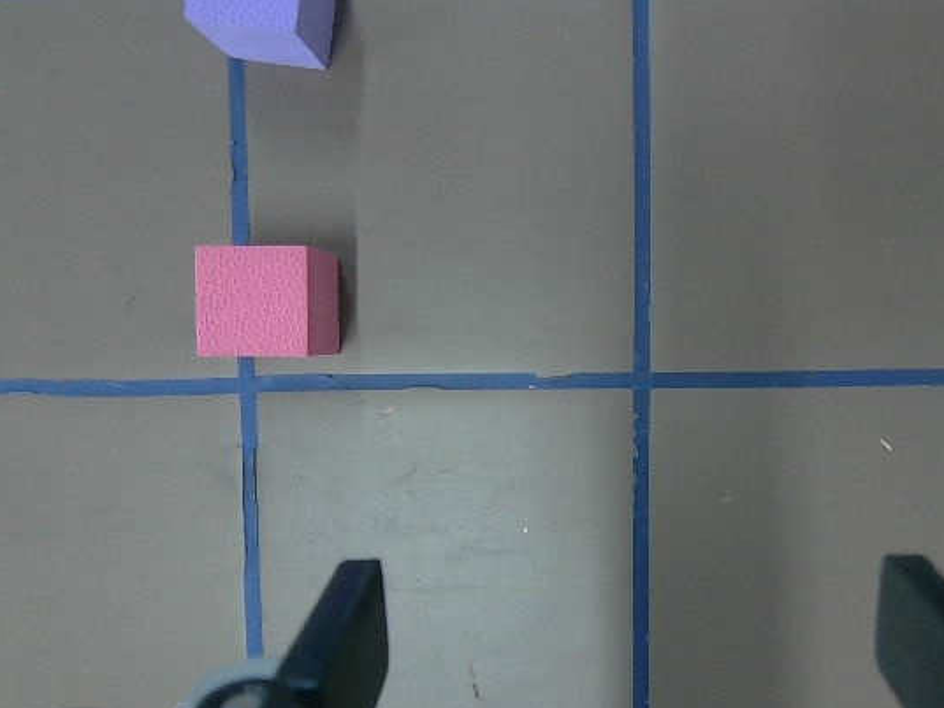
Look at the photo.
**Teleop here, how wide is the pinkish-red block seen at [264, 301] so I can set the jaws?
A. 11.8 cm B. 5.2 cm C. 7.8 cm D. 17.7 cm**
C

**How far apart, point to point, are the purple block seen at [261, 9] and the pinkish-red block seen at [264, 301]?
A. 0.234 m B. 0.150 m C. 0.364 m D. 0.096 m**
B

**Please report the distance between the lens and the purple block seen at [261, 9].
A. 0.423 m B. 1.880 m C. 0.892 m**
A

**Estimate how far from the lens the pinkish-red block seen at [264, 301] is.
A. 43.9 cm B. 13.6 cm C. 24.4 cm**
A

